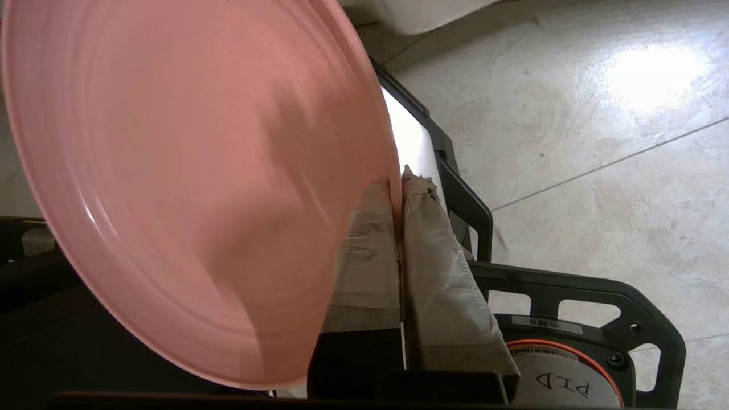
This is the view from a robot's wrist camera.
quick check: the surface at (691, 72) or the surface at (562, 242) closer to cam? Answer: The surface at (691, 72).
How far does the camera sit from the surface at (548, 50)? Measure in inches. Answer: About 22.5 inches.
Let me know the depth of the surface at (700, 273). Measure in inches. Answer: About 22.8 inches.
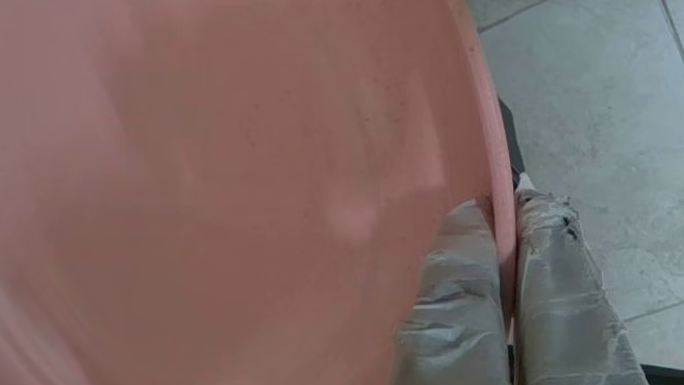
How far does the camera sit from the surface at (642, 219)? Measure in inches. Answer: About 24.5 inches.
Let me know the depth of the surface at (517, 79). Measure in inches. Answer: About 25.2 inches.
